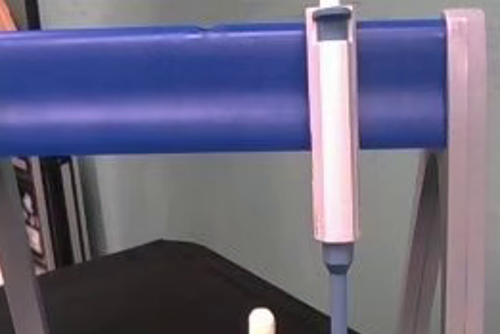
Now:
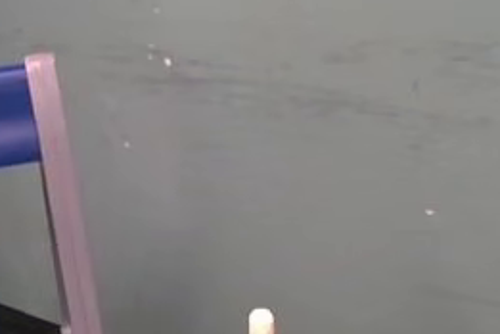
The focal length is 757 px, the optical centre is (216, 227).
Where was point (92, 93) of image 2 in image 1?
hidden
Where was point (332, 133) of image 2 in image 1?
out of view
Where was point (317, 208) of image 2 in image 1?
out of view
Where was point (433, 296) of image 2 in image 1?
out of view
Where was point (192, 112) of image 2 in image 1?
out of view
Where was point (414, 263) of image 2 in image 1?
out of view
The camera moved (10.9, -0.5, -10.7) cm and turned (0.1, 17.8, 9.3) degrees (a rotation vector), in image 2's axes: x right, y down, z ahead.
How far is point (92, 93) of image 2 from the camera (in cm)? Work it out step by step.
Same point in image 1: hidden, so can't triangulate
Depth ≈ 98.2 cm
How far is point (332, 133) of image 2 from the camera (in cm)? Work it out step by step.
Same point in image 1: out of view, so can't triangulate
Depth ≈ 79.9 cm
